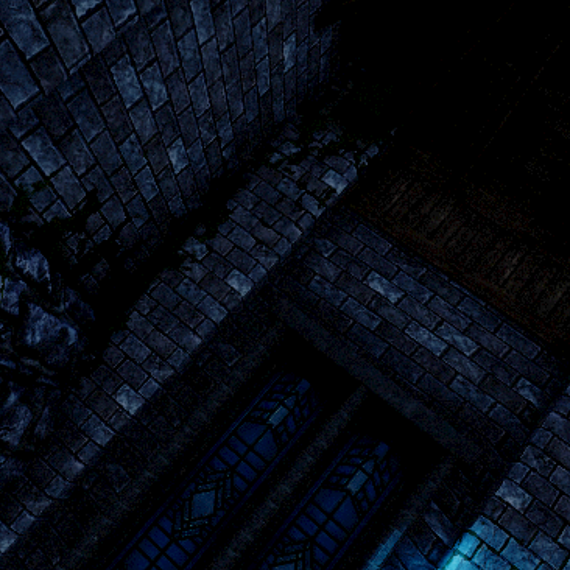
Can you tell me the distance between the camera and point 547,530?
3.80 m

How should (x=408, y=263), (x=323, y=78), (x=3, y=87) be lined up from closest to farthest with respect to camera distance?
(x=3, y=87) → (x=408, y=263) → (x=323, y=78)

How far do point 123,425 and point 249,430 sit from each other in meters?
1.22

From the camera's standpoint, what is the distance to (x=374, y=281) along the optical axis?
5.13 metres

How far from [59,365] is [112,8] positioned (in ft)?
8.90

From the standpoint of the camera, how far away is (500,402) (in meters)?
4.55

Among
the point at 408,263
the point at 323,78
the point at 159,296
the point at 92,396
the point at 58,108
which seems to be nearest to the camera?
the point at 58,108

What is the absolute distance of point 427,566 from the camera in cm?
396

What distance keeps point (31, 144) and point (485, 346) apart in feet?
13.6

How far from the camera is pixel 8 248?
11.4ft

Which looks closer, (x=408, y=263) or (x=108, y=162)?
(x=108, y=162)

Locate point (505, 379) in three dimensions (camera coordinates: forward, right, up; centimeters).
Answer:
(465, 210, -92)

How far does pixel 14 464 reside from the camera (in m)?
4.01

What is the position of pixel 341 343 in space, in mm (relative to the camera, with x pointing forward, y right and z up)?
(4717, 546, -581)

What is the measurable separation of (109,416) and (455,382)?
320 cm

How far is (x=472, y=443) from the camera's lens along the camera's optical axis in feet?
14.0

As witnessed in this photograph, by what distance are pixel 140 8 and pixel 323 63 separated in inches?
119

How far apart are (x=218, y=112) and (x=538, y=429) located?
13.2ft

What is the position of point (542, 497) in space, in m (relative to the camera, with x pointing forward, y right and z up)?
(3.91, 2.14, -1.77)

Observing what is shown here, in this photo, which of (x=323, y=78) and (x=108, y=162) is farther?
(x=323, y=78)

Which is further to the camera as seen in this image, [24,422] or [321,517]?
[321,517]

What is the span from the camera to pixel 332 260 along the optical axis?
206 inches

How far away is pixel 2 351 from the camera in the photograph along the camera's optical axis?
3578 millimetres
